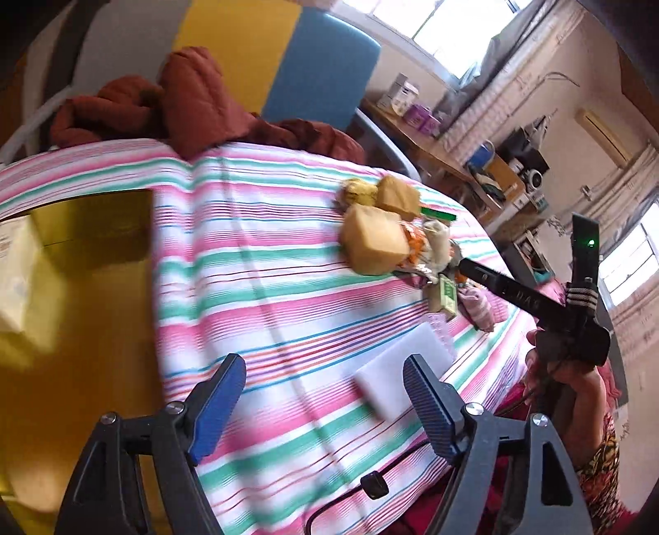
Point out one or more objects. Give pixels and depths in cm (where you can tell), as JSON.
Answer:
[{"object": "cluttered desk", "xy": [433, 144]}, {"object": "small green box", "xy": [446, 296], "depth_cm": 32.3}, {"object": "white block", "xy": [391, 370], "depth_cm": 21.8}, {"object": "rust-red quilt", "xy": [190, 107], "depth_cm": 25.2}, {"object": "striped cloth", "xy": [255, 255], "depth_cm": 24.5}, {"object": "gold box", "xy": [82, 268]}]

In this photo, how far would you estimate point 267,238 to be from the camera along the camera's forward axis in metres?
0.267

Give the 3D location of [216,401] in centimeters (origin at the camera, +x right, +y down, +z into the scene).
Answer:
(-3.9, 4.1, 8.0)

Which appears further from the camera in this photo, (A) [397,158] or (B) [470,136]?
(B) [470,136]

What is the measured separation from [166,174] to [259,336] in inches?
9.31

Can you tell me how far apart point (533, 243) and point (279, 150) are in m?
2.767

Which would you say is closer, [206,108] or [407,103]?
[206,108]

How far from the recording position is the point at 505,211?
178.5cm

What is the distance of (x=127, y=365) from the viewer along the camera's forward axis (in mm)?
138

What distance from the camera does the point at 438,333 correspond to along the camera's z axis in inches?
10.71

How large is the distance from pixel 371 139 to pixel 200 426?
3.189 ft

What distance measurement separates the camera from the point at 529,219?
1968 millimetres

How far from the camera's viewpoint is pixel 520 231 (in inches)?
81.21

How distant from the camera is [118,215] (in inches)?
6.63

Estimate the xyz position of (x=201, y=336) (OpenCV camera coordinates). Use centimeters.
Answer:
(-9.8, 3.9, 18.4)

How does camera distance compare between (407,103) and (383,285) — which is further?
(407,103)

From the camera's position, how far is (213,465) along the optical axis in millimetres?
131

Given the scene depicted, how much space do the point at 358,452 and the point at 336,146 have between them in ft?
1.820
